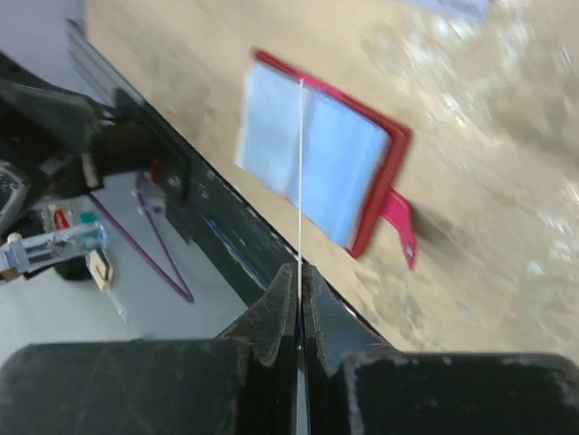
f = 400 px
**How far away does the spot at column 247, row 120 sit from the point where this was shot? [centimetres] Just the number.**
33.4

**From where the camera is, is the spot at column 528, row 225 the more distant one compared to the spot at column 273, row 104? (Y/N)**
N

**Say which is more distant from the camera: the spot at column 110, row 382 or the spot at column 321, row 60.**
spot at column 321, row 60

